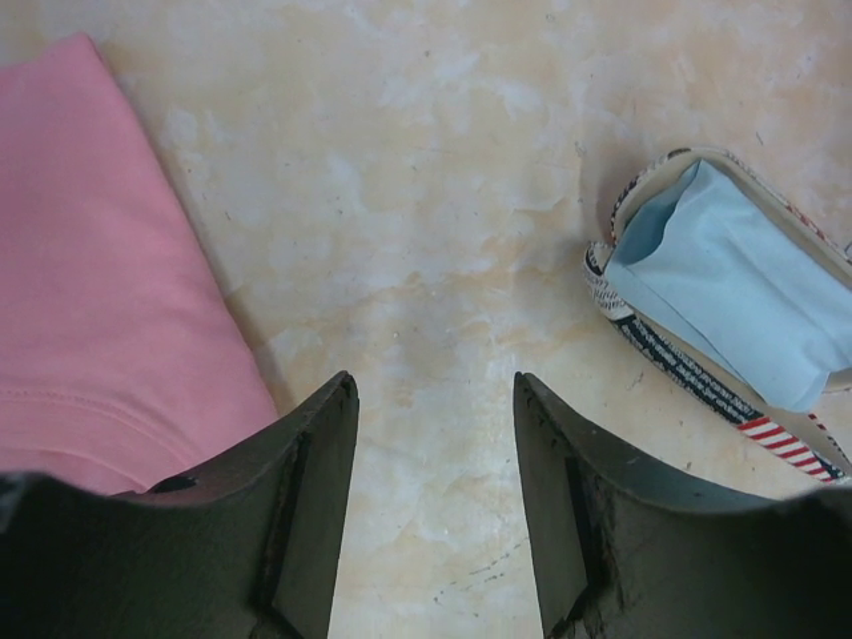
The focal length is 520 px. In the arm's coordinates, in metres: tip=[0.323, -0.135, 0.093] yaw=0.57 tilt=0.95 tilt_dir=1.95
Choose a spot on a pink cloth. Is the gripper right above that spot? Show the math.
Pink cloth: pixel (93, 294)
Spot straight below the gripper: (394, 374)
Gap right in the image ≈ -0.111 m
Gap up in the image ≈ 0.031 m
Image right, in the arm's axes = (cos(yaw), sin(yaw)) = (cos(0.57), sin(0.57)) = (0.842, 0.540)
Image up, in the arm's axes = (-sin(yaw), cos(yaw)) = (-0.540, 0.842)
Move = gap right × image right + gap up × image up = -0.111 × (0.842, 0.540) + 0.031 × (-0.540, 0.842) = (-0.110, -0.034) m
Goal = tip + move = (0.323, -0.135) + (-0.110, -0.034) = (0.213, -0.169) m
Distance to move = √((-0.110)² + (-0.034)²) = 0.115 m
Lined up (within 0.02 m)? 0.115 ≥ 0.02, so no
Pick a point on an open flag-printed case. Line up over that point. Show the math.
Open flag-printed case: pixel (679, 365)
Spot straight below the gripper: (394, 374)
Gap right in the image ≈ 0.102 m
Gap up in the image ≈ 0.004 m
Image right, in the arm's axes = (cos(yaw), sin(yaw)) = (cos(0.57), sin(0.57)) = (0.842, 0.540)
Image up, in the arm's axes = (-sin(yaw), cos(yaw)) = (-0.540, 0.842)
Move = gap right × image right + gap up × image up = 0.102 × (0.842, 0.540) + 0.004 × (-0.540, 0.842) = (0.084, 0.058) m
Goal = tip + move = (0.323, -0.135) + (0.084, 0.058) = (0.407, -0.077) m
Distance to move = √(0.084² + 0.058²) = 0.102 m
Lined up to begin with (within 0.02 m)? 0.102 ≥ 0.02, so no
